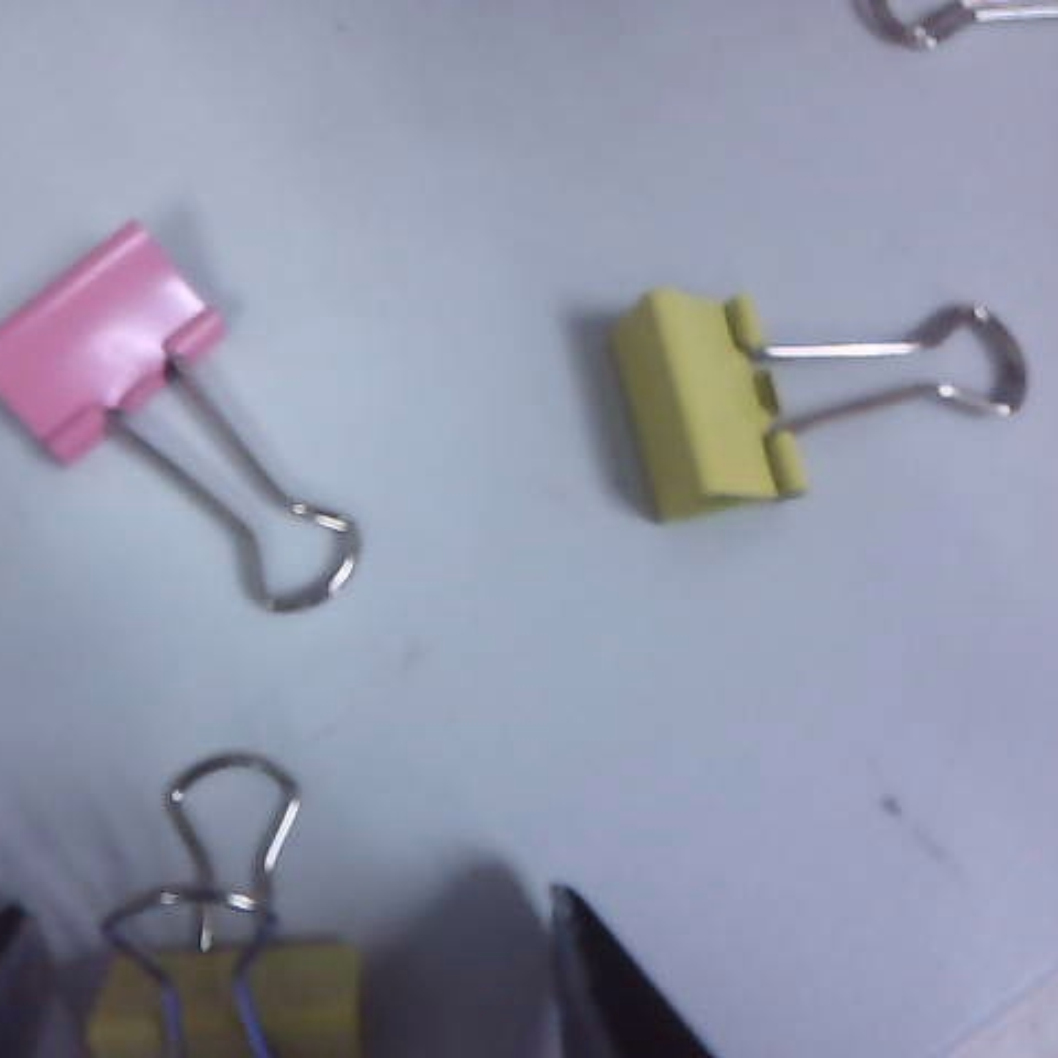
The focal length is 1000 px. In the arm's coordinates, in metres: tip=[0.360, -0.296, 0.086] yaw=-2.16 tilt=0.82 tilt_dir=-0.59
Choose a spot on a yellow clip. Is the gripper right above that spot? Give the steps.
Yellow clip: at (223, 995)
Going straight down, the gripper lands at: (299, 927)
Error right in the picture ≈ -0.007 m
Error up in the picture ≈ -0.006 m
Picture right, in the arm's axes = (cos(yaw), sin(yaw)) = (cos(-2.16), sin(-2.16)) = (-0.556, -0.831)
Picture up, in the arm's axes = (-sin(yaw), cos(yaw)) = (0.831, -0.556)
Move = error right × picture right + error up × picture up = -0.007 × (-0.556, -0.831) + (-0.006) × (0.831, -0.556) = (-0.001, 0.009) m
New position = tip + move = (0.360, -0.296) + (-0.001, 0.009) = (0.359, -0.287) m
Length of the move = √((-0.001)² + 0.009²) = 0.009 m
Lined up (within 0.02 m)? 0.009 < 0.02, so yes
